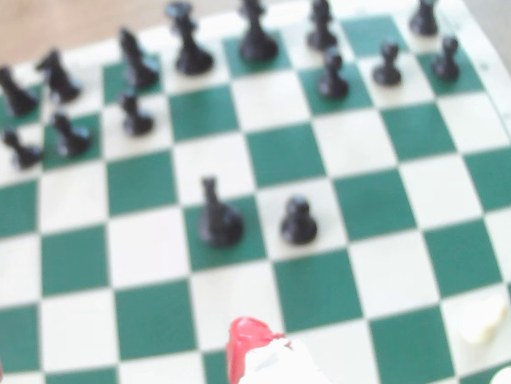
Q: How wide do my fingers need to spread to hold the black pawn (centimeters)? Answer in JSON.
A: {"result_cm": 1.5}
Q: Where along the depth axis is the black pawn, counting from the camera (centimeters)? Answer in JSON.
A: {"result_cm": 23.7}
Q: Depth of the knight from the viewer (centimeters)? Answer in JSON.
A: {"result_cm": 24.2}
